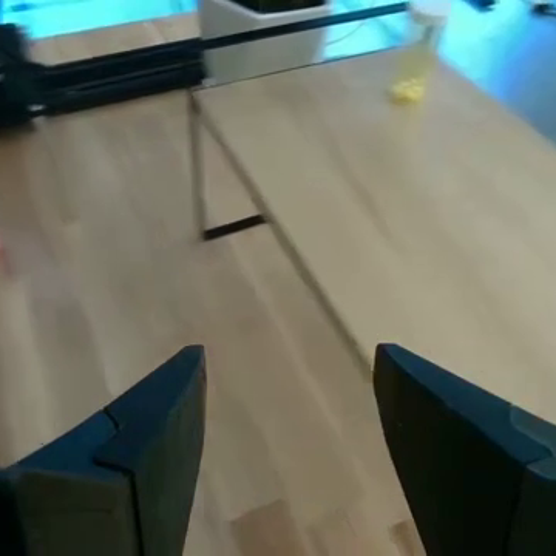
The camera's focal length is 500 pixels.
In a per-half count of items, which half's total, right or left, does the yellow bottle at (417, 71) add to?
right
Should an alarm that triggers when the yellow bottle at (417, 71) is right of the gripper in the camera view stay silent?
no
